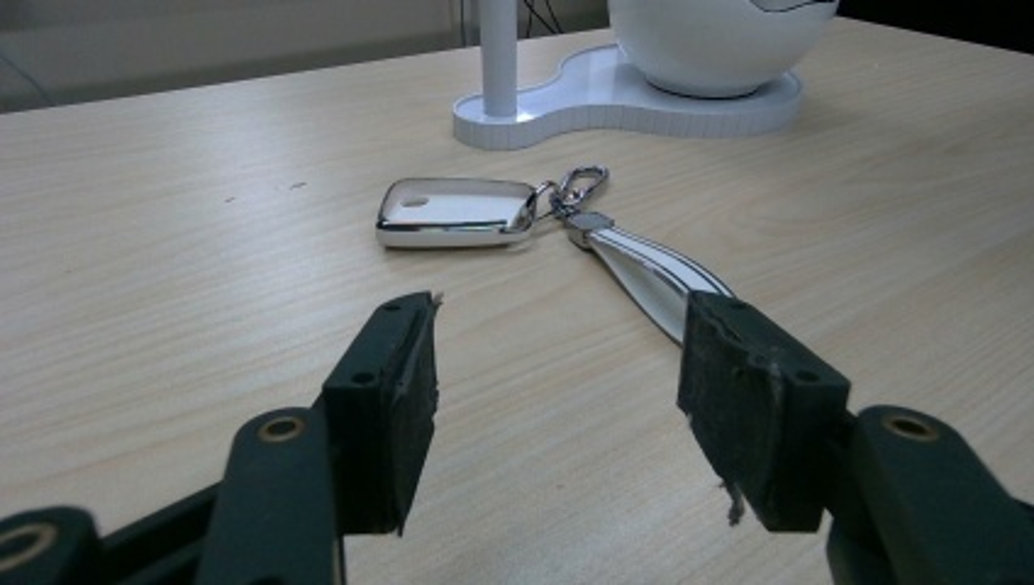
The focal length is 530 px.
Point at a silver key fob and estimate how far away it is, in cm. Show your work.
Pixel: (449, 208)
Opposite edges: (379, 213), (535, 213)
Size in the image = 535 - 379 = 156 px
Physical size ≈ 6.6 cm
Depth = focal length · physical size / size in the image = 530 · 6.6 / 156 = 22.4 cm
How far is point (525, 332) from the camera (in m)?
0.185
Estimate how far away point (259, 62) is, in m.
1.354
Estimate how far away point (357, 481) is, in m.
0.072
